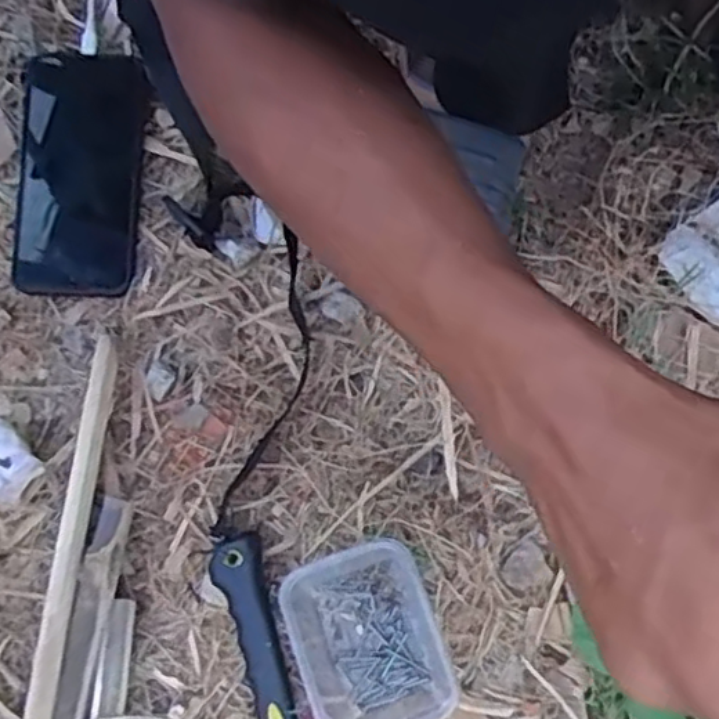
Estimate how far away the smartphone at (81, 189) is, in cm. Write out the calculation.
Edges: (88, 54), (73, 297)
True size across the view ≈ 17.3 cm
Apparent size = √((88 − 73)² + (297 − 54)²) = 243 px
Focal length ≈ 830 px
Depth = focal length × true size ÷ apparent size = 830 × 17.3 ÷ 243 = 59.1 cm
